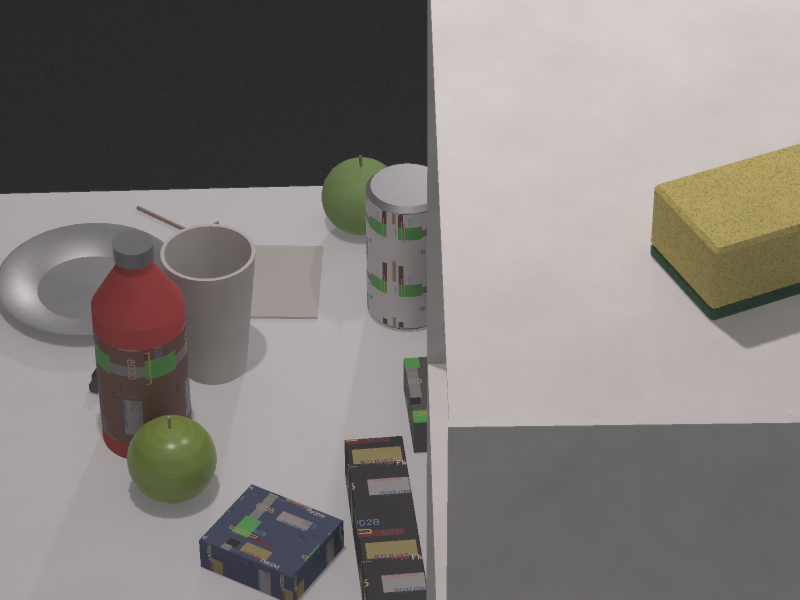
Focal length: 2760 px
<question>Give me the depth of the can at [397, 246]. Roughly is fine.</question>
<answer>2.2 metres</answer>
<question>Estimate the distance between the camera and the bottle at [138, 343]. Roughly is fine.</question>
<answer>2.0 metres</answer>
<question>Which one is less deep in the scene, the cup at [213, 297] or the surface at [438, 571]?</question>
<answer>the surface at [438, 571]</answer>
